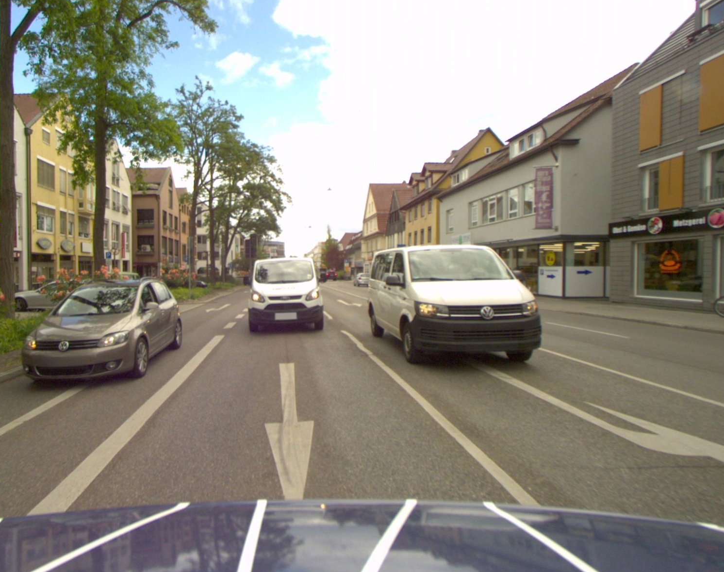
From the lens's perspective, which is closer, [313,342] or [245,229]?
[313,342]

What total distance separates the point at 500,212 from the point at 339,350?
2757cm

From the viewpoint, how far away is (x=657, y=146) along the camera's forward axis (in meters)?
19.1

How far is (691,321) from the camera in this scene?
51.2ft

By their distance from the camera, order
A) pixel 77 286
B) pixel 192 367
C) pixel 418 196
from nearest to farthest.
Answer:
pixel 192 367
pixel 77 286
pixel 418 196

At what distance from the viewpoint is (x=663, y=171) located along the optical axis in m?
18.9

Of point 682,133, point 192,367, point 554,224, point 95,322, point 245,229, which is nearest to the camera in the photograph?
point 95,322

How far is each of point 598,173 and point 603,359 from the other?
62.9 ft

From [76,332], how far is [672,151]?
799 inches

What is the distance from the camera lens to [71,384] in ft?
17.6

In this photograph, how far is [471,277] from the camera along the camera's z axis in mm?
8746

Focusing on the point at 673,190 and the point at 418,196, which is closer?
the point at 673,190

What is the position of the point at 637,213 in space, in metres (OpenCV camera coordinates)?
(10.28, -2.84, 20.11)

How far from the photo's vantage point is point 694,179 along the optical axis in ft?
58.2

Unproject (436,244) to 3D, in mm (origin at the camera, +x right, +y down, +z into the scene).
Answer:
(6196, -3846, 43274)

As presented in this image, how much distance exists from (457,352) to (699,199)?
1507 centimetres

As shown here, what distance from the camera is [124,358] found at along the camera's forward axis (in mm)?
5844

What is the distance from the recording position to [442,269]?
10.8 metres

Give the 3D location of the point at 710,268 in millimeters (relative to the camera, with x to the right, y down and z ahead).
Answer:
(10836, -611, 17291)

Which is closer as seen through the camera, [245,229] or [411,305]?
[411,305]

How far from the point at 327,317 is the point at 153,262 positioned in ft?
157

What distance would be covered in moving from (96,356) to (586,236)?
81.1 feet

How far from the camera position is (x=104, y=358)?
5.59m
